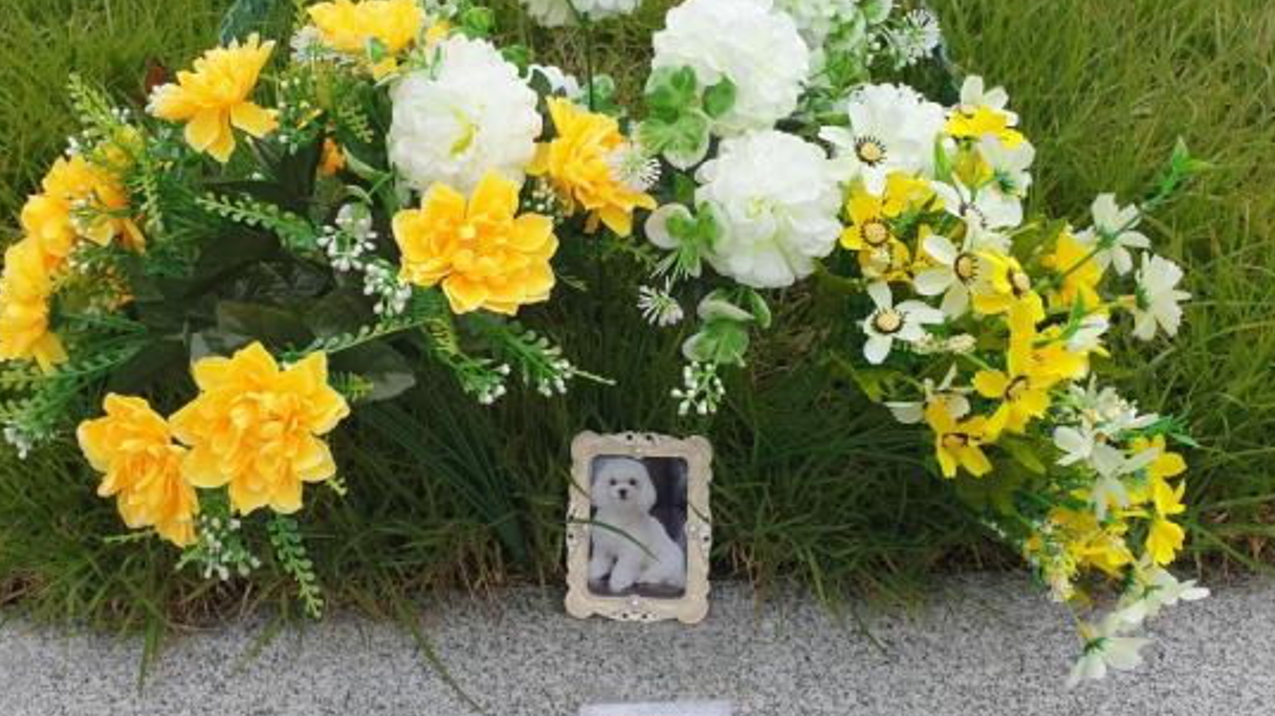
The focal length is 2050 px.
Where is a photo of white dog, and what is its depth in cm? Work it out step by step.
Pixel: (636, 529)
Endpoints: (629, 460), (643, 593)
Size in pixels = sqrt((643 - 629)^2 + (593 - 460)^2) = 134 px
Real size: about 7.1 cm
Distance from the camera = focal length * real size / size in pixels = 2050 * 7.1 / 134 = 108.6 cm
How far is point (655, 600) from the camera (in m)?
1.087
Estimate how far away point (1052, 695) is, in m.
1.060
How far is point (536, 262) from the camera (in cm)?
91.6
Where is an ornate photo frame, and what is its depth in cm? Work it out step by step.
Pixel: (691, 526)
Endpoints: (641, 434), (641, 619)
Size in pixels = 619 - 434 = 185 px
Real size: about 9.8 cm
Distance from the camera = focal length * real size / size in pixels = 2050 * 9.8 / 185 = 108.6 cm
